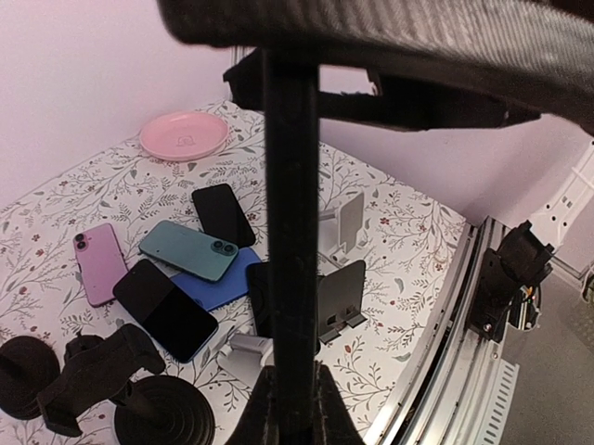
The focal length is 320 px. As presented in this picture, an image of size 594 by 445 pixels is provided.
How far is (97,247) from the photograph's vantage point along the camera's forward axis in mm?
418

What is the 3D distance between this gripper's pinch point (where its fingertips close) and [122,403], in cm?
16.8

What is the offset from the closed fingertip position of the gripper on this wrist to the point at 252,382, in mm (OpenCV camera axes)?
(-46, 134, 230)

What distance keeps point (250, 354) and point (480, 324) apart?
0.338 metres

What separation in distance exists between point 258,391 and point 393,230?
502 millimetres

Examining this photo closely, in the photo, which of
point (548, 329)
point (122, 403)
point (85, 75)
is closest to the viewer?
point (122, 403)

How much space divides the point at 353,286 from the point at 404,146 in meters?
0.418

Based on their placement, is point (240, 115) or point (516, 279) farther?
point (240, 115)

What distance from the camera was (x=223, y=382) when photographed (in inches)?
12.68

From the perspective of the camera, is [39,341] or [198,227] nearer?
[39,341]

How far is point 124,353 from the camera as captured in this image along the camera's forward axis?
13.0 centimetres

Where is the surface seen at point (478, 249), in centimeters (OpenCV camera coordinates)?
(35.4, 6.1, 53.5)

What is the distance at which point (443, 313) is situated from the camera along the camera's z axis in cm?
42.4

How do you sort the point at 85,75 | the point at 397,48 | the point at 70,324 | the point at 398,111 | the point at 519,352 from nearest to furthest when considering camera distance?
the point at 397,48 < the point at 398,111 < the point at 70,324 < the point at 519,352 < the point at 85,75

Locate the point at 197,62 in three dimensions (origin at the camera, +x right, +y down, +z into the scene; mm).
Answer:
(-239, -386, 697)

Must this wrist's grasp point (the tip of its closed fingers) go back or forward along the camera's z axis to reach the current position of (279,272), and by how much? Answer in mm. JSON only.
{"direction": "back", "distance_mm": 42}

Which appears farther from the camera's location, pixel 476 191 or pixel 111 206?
pixel 476 191

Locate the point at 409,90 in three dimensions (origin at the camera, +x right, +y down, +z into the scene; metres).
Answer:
(0.047, -0.052, 0.115)

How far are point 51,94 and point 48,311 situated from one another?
0.391 metres

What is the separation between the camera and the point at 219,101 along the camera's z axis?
83.1 centimetres

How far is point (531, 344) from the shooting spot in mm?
388

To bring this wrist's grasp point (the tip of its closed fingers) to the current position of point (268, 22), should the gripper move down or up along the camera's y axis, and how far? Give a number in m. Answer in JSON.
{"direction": "up", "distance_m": 0.072}

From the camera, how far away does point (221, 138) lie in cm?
66.2

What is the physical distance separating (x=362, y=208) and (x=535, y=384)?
39.6 centimetres

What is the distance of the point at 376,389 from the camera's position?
1.097 feet

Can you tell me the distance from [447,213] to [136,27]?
2.449ft

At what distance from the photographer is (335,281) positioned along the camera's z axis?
0.335 meters
